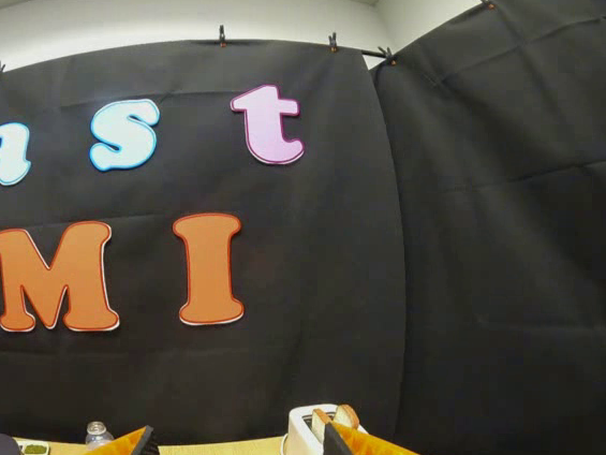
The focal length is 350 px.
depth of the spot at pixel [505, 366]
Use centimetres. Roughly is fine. approximately 65 centimetres
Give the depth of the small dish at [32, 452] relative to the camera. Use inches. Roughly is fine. approximately 19 inches
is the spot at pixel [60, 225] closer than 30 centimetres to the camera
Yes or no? no
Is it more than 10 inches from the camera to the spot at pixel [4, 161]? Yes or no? yes
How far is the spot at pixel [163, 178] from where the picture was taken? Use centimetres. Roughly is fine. approximately 82 centimetres
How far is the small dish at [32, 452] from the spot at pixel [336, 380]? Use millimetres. approximately 898 millimetres
